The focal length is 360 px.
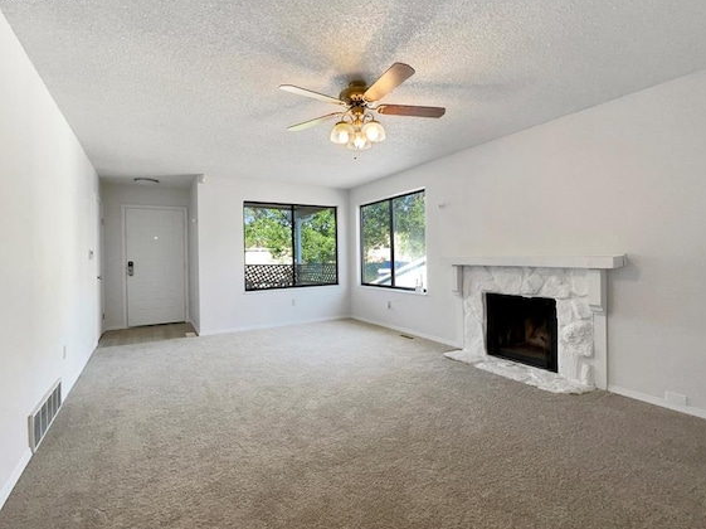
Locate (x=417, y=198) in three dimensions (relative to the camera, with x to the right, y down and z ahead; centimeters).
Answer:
(94, -98, 536)

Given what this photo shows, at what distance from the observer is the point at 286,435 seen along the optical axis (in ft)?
8.05

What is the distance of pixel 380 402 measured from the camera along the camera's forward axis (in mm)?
2986

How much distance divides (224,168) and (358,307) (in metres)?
3.32

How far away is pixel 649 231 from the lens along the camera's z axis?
115 inches

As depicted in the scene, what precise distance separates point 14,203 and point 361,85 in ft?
7.29

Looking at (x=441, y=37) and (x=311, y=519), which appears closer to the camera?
(x=311, y=519)

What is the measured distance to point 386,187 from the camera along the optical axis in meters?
5.82

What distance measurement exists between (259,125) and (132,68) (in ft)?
4.01

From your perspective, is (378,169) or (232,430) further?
(378,169)

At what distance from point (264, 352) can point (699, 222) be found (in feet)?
13.9

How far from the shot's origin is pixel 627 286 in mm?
3087

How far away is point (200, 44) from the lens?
2.08m

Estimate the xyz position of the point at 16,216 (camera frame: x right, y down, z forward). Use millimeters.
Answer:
(-1900, -275, 1982)

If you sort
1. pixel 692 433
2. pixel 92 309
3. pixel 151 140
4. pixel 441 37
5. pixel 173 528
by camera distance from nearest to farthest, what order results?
pixel 173 528 → pixel 441 37 → pixel 692 433 → pixel 151 140 → pixel 92 309

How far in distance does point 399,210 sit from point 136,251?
4569mm

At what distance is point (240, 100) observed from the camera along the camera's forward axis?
2841 mm

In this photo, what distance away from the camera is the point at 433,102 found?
2997 mm

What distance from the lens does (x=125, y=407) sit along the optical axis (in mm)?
2885

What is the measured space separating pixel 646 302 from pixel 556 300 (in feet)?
2.25

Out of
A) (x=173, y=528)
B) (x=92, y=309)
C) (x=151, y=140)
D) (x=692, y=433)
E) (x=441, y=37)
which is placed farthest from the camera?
(x=92, y=309)

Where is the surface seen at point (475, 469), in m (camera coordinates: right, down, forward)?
(0.68, 1.14, 2.09)

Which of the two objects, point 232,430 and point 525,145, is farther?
point 525,145
